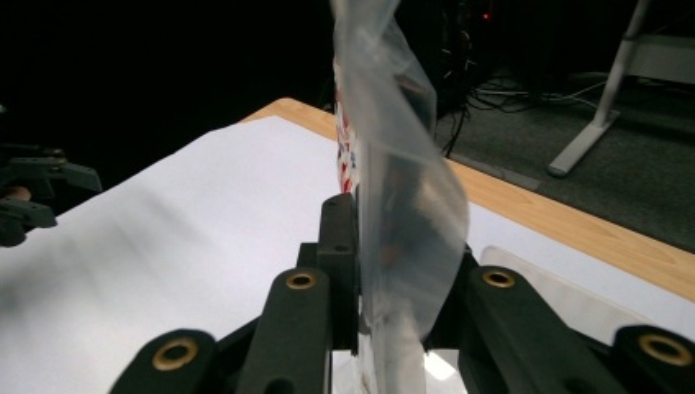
Q1. Can you tell if pixel <420, 35> is more than 220 centimetres away from the camera?
A1. No

Q2. Determine whether pixel <526, 151> or pixel <87, 373> is closer to the camera.
A2. Pixel <87, 373>

Q3. I need to know if pixel <610, 145> is closer than 270 centimetres to the camera.
A3. Yes

Q4. Between pixel <90, 320> and pixel <163, 174>, how much farther out is the latter? No need to be exact. Say it as you would aloud.
A4. Nineteen centimetres

Q5. distance from camera to pixel <512, 153>? No need to be exact. Say it as you would aloud.
A5. One hundred forty-nine centimetres

